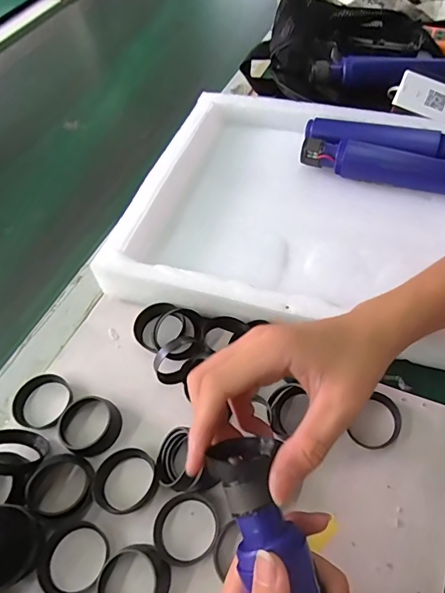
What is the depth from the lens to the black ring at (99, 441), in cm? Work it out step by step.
Edges: (58, 426), (122, 426)
Real size parallel to the image plane: about 4.9 cm
Size in pixels = 122 - 58 = 64 px
Focal length: about 430 px
Depth = focal length * real size / size in pixels = 430 * 4.9 / 64 = 32.9 cm
